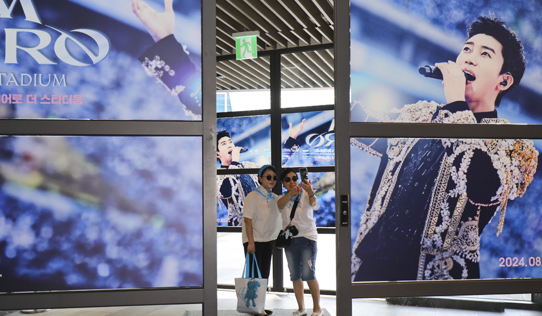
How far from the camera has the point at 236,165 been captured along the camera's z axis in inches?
255

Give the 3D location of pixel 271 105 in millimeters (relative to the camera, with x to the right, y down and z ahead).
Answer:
(11, -723, 6305)

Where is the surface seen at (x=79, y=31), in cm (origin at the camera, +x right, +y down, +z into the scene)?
(-87, -57, 205)

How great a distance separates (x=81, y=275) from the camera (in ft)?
6.62

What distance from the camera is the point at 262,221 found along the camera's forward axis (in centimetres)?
469

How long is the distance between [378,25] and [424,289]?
4.22 feet

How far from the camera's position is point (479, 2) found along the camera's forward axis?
7.45 feet

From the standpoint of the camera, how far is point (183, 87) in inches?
82.4

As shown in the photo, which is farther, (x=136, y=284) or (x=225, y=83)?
(x=225, y=83)

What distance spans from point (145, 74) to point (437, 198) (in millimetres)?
1503

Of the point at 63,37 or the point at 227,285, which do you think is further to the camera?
the point at 227,285

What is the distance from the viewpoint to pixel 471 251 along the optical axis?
222 centimetres

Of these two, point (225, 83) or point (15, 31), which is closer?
point (15, 31)

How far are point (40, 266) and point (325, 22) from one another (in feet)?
14.5

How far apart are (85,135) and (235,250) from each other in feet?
15.5

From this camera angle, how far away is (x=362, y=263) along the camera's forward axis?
7.11ft

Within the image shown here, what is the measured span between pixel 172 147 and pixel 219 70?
14.5ft

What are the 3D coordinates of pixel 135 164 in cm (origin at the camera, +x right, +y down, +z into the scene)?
(-62, 3, 206)

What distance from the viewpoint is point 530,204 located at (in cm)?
226

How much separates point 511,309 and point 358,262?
0.80 m

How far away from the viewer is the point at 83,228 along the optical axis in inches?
79.5
